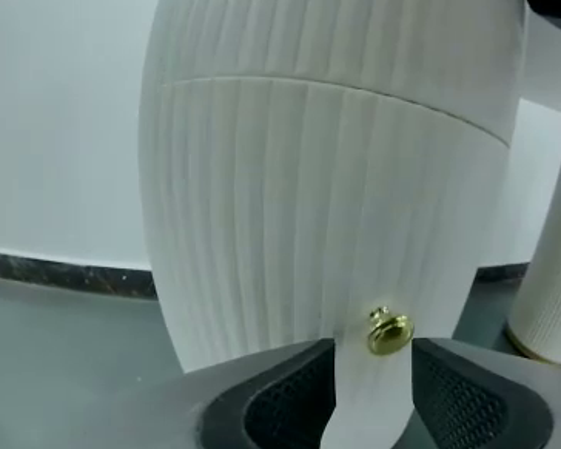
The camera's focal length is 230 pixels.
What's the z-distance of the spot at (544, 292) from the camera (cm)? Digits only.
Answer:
31.5
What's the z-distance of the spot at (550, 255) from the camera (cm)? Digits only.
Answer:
30.8
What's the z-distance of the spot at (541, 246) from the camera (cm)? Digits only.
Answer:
34.7
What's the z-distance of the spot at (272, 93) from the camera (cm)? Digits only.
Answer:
8.4
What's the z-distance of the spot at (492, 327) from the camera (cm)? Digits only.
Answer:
49.5
